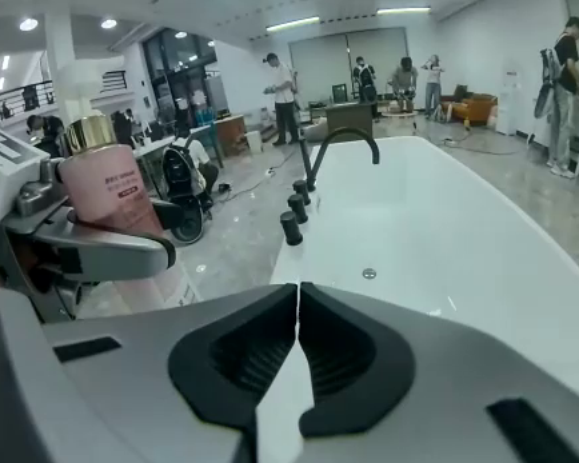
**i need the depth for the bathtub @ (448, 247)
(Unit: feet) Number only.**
2.6

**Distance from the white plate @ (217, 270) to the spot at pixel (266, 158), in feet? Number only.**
No white plate in view

